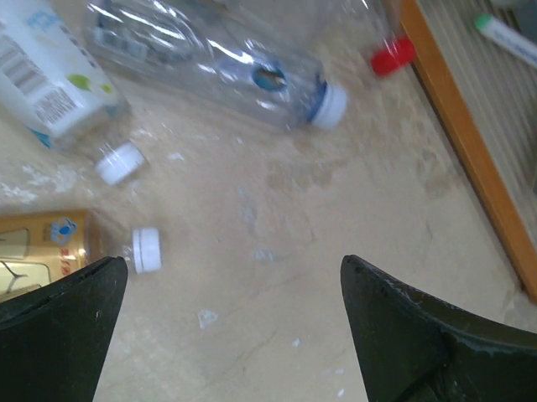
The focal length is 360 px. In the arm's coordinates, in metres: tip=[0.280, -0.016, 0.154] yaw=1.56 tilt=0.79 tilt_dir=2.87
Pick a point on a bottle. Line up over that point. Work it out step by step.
Bottle: at (174, 39)
Where the gripper would land: (193, 219)
Gap right in the picture ≈ -0.016 m
Gap up in the picture ≈ 0.122 m
Picture right, in the arm's axes = (cos(yaw), sin(yaw)) = (cos(1.56), sin(1.56)) = (0.011, 1.000)
Picture up, in the arm's axes = (-sin(yaw), cos(yaw)) = (-1.000, 0.011)
Move = gap right × picture right + gap up × picture up = -0.016 × (0.011, 1.000) + 0.122 × (-1.000, 0.011) = (-0.122, -0.015) m
New position = tip + move = (0.280, -0.016) + (-0.122, -0.015) = (0.158, -0.031) m
Distance to move = √((-0.122)² + (-0.015)²) = 0.123 m
Already lined up (within 0.02 m)? 0.123 ≥ 0.02, so no
